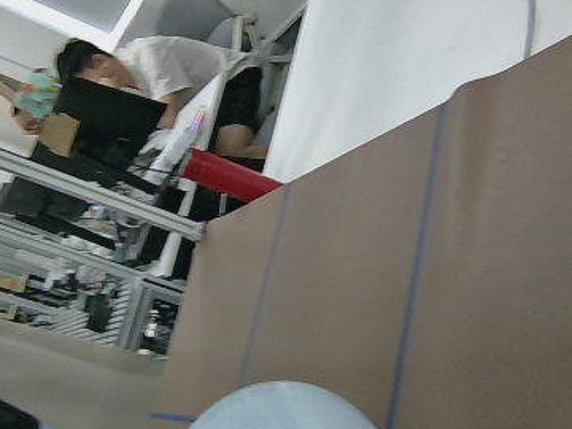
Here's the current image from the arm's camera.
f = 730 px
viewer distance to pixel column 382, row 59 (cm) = 133.3
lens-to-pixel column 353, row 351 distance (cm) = 88.4
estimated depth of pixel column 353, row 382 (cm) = 86.1
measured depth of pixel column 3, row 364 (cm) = 186.3
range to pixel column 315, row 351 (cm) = 96.6
